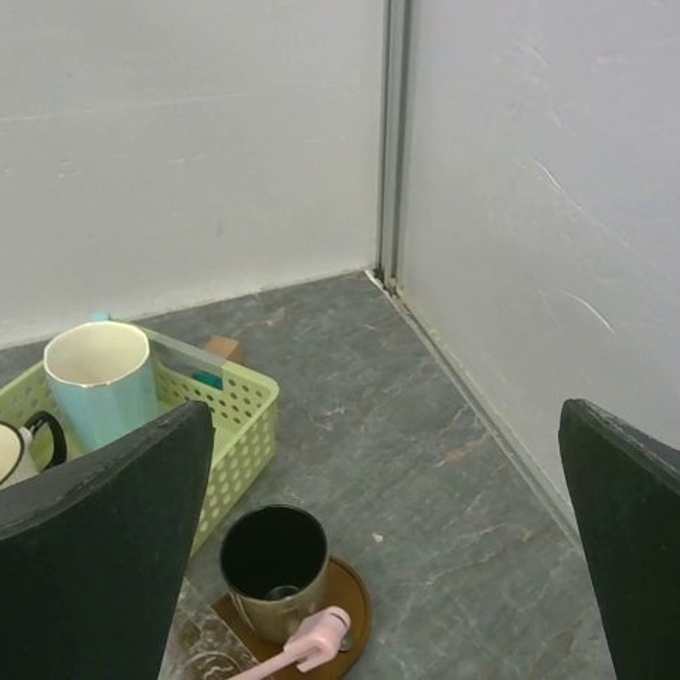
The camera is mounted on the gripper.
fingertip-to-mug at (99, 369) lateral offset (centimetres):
left: 24.5
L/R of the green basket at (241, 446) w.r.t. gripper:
left
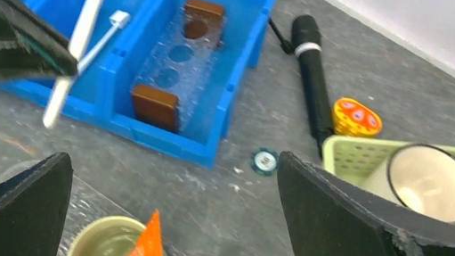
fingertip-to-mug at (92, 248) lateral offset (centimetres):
left: 8.7
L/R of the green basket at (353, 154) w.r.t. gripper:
right
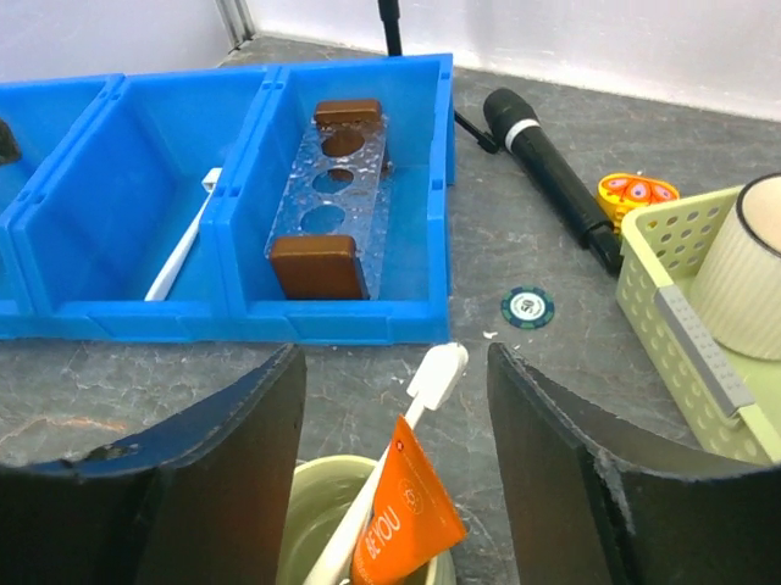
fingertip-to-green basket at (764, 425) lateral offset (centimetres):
right: 17.6
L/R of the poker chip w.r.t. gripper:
right
